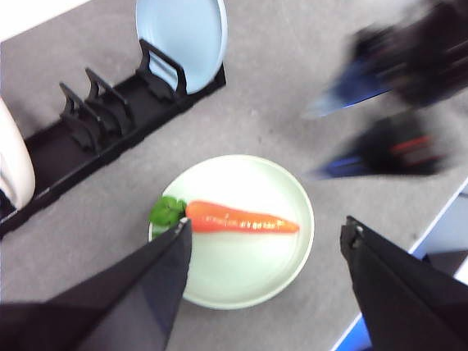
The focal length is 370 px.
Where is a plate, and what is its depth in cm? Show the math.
Pixel: (239, 271)
Edge pixels: (228, 155), (258, 303)
Apparent size = sqrt((258 - 228)**2 + (303 - 155)**2) = 151 px
Physical size ~ 19.8 cm
Distance = focal length * physical size / apparent size = 370 * 19.8 / 151 = 48.5 cm
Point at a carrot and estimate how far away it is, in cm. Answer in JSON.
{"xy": [210, 217], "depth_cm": 45.0}
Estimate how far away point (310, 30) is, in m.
0.721
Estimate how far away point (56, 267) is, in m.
0.454
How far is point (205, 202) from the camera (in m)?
0.461
